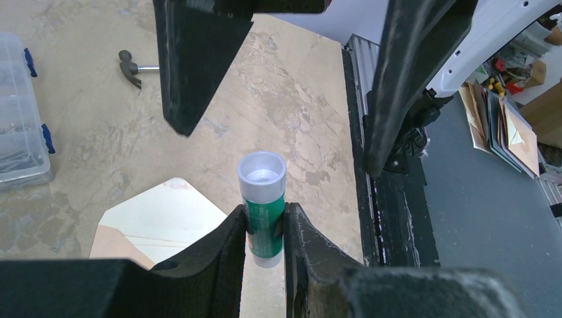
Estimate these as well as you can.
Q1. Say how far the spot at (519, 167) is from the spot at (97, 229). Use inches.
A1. 34.5 inches

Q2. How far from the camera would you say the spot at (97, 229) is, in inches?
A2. 12.7 inches

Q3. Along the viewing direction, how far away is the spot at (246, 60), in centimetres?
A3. 55.4 centimetres

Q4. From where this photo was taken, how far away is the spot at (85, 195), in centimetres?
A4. 33.6 centimetres

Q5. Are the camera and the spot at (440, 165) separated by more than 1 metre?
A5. nope

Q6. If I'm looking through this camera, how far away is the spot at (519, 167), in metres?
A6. 0.693 metres

